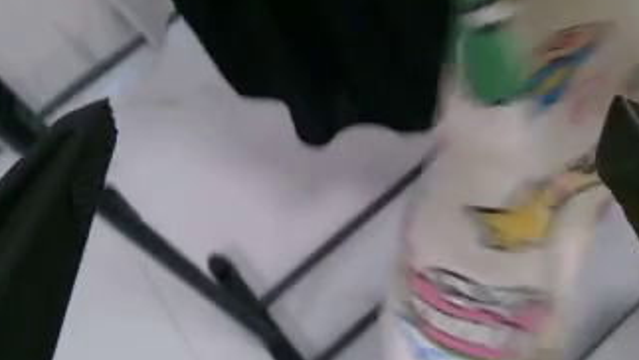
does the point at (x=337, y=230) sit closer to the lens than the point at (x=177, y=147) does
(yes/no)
yes
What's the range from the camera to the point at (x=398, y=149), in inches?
46.9
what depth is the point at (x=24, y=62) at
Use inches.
54.7
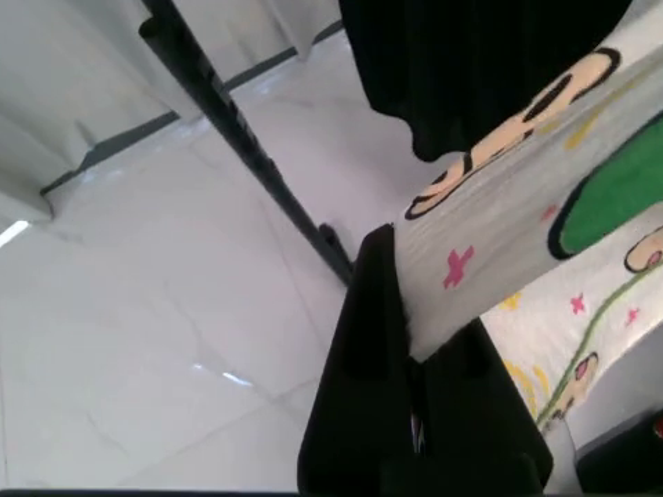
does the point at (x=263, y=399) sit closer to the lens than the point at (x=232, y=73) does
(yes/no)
yes
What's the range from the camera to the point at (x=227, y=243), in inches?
46.5
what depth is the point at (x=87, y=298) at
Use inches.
48.2
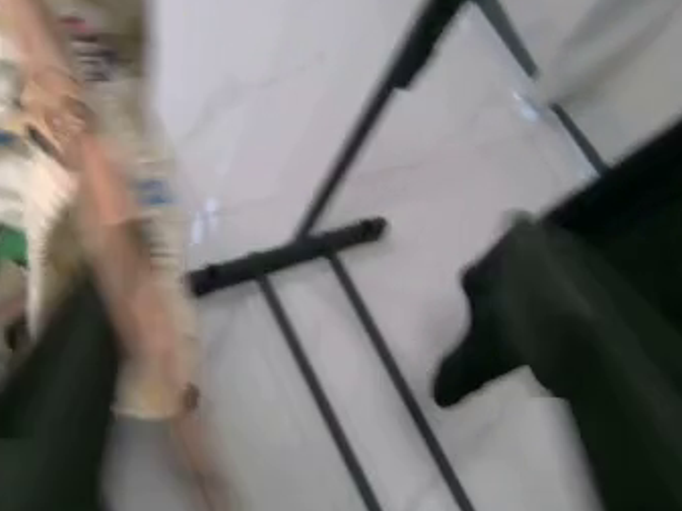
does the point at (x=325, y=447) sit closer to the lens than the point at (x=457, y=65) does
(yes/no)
yes
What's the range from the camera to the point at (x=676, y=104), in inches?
55.1
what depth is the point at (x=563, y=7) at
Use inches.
60.9
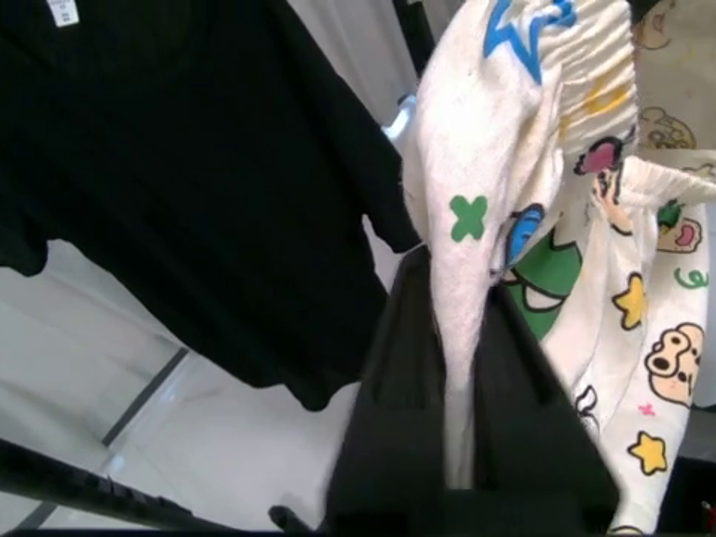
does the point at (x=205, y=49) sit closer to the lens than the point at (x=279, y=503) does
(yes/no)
yes
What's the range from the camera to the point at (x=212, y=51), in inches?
15.2
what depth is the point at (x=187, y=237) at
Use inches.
21.7
